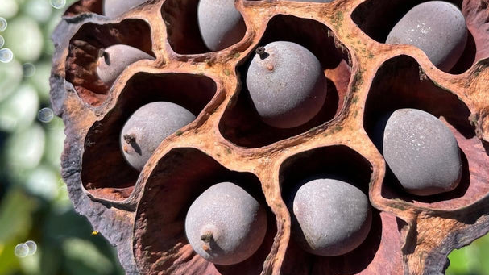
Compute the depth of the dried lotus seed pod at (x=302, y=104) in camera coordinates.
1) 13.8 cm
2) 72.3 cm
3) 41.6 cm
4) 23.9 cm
1)
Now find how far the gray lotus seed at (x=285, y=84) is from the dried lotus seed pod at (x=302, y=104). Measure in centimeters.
0.5 cm.
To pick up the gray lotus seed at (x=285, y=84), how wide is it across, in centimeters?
1.3 cm.
